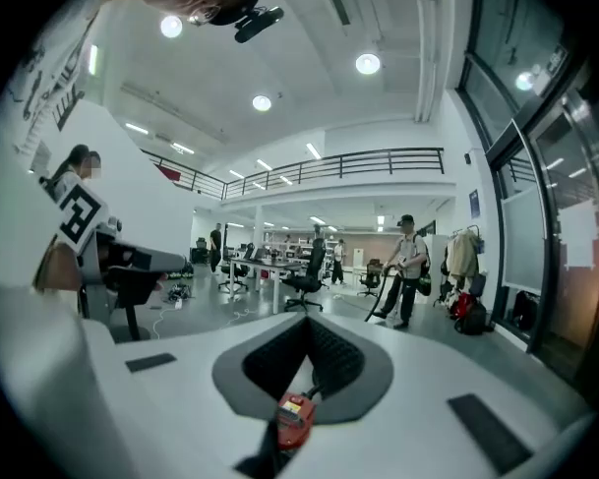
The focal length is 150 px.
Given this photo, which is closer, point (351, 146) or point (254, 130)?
point (351, 146)

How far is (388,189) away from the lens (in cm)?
296.4

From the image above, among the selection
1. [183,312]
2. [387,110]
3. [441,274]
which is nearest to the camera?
[183,312]

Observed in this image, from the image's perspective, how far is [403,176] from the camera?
8.951 ft

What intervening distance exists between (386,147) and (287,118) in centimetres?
339.7

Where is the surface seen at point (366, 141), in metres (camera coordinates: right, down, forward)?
(1.876, -2.810, 3.524)

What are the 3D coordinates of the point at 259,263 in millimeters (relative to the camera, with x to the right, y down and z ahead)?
(-687, 402, 2467)

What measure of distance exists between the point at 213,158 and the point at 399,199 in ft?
29.459

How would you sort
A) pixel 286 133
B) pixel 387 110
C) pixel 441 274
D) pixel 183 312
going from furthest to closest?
pixel 286 133, pixel 387 110, pixel 441 274, pixel 183 312

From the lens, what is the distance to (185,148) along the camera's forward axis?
6130 millimetres

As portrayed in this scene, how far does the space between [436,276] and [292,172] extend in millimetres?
5064

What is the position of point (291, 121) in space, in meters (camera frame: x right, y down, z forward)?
(-0.308, -4.073, 4.324)

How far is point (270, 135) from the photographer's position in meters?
4.955

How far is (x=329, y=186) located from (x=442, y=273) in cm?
342.3

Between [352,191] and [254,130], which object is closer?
[352,191]

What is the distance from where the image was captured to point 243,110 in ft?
14.204

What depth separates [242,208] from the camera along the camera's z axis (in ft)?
17.220

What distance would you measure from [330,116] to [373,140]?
1.556 m

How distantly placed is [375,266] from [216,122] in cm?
802.6

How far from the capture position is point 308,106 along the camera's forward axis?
3798 mm

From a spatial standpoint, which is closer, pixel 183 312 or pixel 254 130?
pixel 183 312

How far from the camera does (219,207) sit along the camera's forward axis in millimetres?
5914

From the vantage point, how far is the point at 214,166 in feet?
23.604
